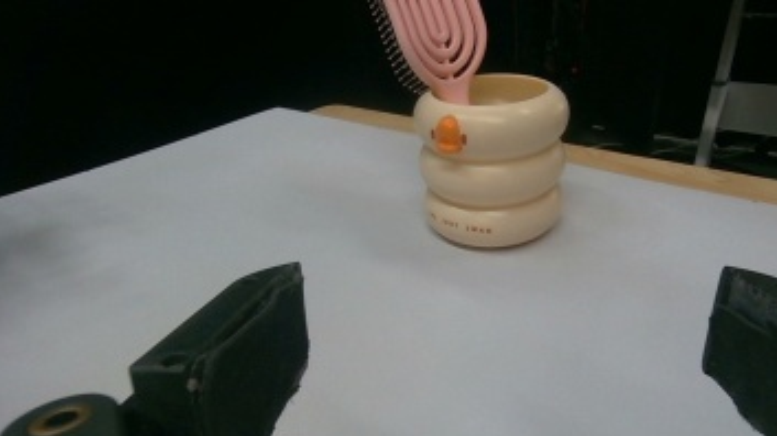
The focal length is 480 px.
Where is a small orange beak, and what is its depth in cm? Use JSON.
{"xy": [450, 137], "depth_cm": 28.6}
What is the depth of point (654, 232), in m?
0.341
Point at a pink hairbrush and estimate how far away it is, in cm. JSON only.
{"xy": [432, 29], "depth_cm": 29.8}
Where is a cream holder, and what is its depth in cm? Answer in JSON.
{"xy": [491, 157], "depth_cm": 29.2}
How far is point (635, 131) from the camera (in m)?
1.720
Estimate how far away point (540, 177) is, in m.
0.309
